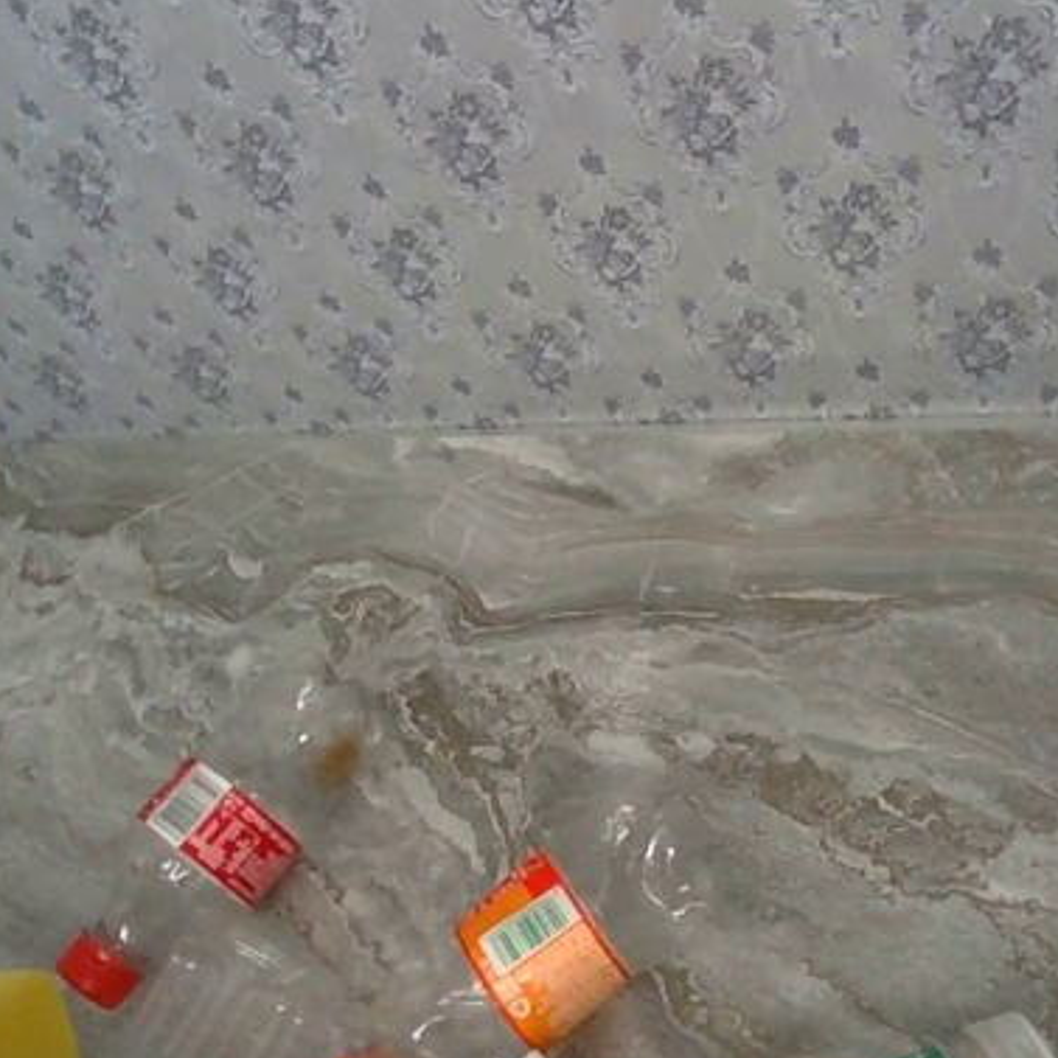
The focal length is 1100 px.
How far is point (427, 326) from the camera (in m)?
0.610
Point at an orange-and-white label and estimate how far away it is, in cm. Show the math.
Position in the image: (543, 955)
Opposite edges: (493, 890), (585, 1017)
Size in the image = √((585 − 493)² + (1017 − 890)²) = 157 px
True size ≈ 5.2 cm
Depth = focal length × true size ÷ size in the image = 1100 × 5.2 ÷ 157 = 36.4 cm
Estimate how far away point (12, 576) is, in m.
0.657
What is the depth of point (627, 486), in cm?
57.5
